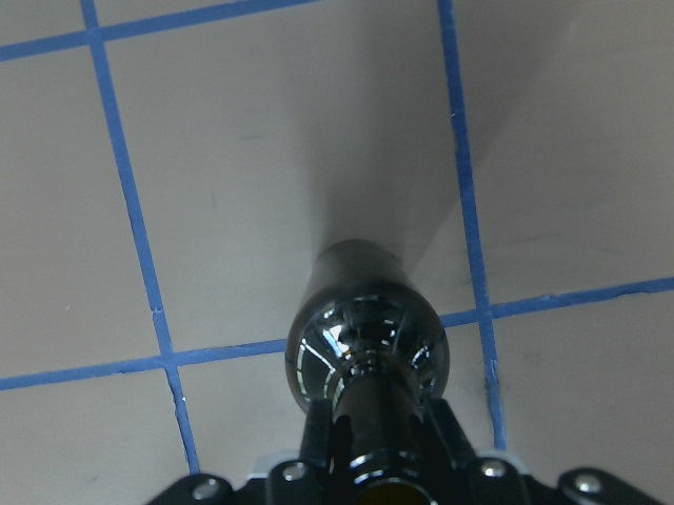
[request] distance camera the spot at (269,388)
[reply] 0.381 metres
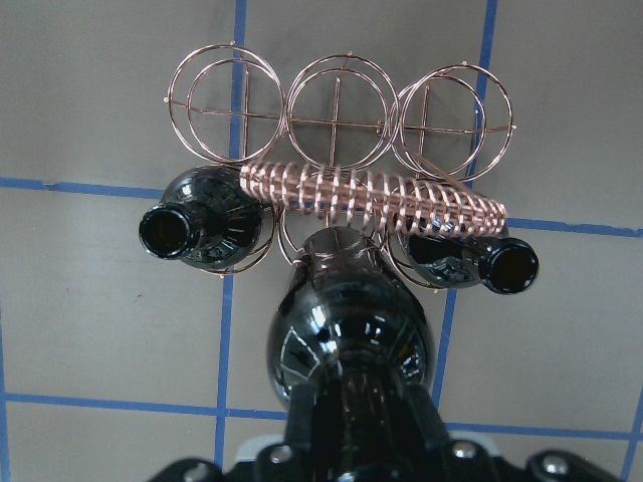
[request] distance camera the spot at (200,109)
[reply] 0.453 metres
